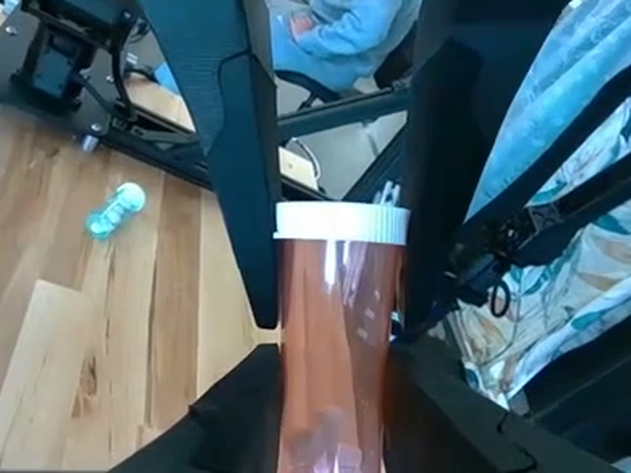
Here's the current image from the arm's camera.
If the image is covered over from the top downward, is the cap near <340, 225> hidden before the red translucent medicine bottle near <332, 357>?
Yes.
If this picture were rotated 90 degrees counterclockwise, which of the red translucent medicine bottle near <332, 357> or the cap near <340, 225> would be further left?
The cap.
